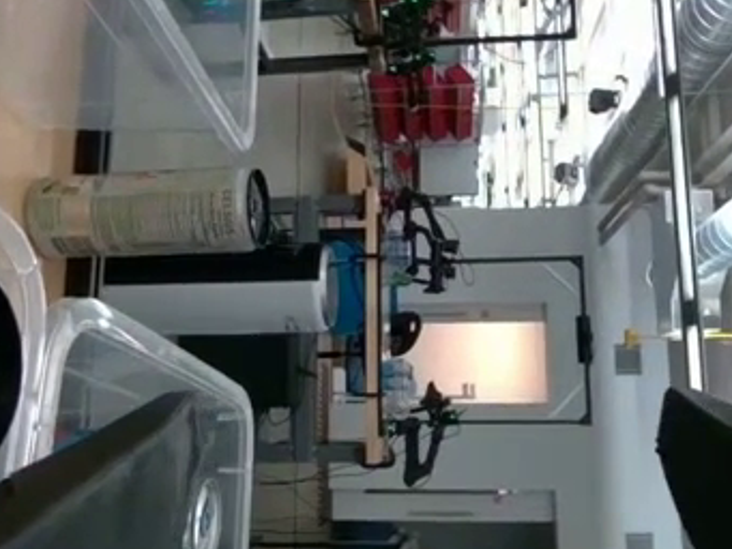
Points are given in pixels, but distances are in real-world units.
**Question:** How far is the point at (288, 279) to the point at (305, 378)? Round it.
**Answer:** Roughly 178 centimetres

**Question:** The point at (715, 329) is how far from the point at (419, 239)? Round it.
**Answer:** Roughly 173 centimetres

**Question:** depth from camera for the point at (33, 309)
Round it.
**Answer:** Roughly 21 centimetres

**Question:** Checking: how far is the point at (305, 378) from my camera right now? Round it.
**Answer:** Roughly 291 centimetres

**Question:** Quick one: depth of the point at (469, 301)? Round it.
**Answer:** Roughly 496 centimetres

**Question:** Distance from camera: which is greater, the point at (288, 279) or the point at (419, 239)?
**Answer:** The point at (419, 239)

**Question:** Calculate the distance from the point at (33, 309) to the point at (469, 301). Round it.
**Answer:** Roughly 482 centimetres

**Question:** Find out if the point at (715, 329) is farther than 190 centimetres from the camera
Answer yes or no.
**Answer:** Yes

